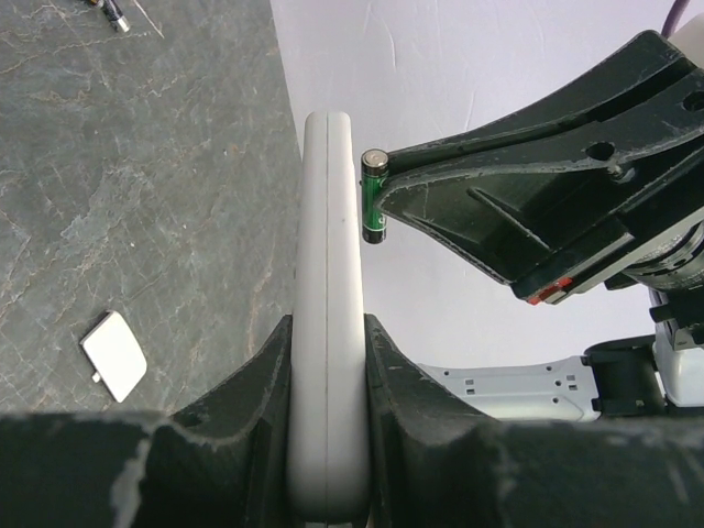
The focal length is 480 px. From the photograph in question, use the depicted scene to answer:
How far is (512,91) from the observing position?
71.3cm

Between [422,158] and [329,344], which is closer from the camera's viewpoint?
[329,344]

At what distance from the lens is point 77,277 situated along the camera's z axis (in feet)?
0.881

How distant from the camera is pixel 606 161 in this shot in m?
0.166

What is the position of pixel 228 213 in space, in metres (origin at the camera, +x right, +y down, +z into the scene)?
(-0.125, -0.050, 0.472)

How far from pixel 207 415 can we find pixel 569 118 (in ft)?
0.547

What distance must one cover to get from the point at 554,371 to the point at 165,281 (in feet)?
1.334

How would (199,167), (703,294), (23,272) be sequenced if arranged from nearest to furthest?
(23,272), (703,294), (199,167)

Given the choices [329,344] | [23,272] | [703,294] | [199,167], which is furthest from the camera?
[199,167]

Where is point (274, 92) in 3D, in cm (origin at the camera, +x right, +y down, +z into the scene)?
(-10.9, -23.8, 65.8)

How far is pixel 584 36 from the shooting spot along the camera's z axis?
675 mm

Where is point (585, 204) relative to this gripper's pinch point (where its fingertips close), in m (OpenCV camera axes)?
(0.098, -0.043, 0.039)

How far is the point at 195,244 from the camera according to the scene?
404 mm

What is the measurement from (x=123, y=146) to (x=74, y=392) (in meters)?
0.165

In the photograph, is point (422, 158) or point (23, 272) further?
point (23, 272)

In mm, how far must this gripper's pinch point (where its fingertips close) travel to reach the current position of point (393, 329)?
741

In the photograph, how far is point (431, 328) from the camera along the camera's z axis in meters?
0.864

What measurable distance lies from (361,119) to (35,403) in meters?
0.629

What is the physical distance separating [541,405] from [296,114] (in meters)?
0.548

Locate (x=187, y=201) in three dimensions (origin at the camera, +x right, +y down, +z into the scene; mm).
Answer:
(-140, -53, 398)

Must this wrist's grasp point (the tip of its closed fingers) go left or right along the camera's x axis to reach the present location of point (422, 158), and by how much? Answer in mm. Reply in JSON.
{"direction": "right", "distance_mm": 32}

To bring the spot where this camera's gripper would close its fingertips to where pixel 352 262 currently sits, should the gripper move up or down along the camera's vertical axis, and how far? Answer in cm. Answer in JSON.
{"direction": "up", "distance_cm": 1.9}

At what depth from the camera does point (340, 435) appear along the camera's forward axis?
0.091 metres

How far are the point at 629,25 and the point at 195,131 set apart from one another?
0.613 m

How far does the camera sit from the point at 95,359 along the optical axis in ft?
0.890

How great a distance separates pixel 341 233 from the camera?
0.412ft

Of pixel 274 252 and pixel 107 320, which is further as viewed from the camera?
pixel 274 252
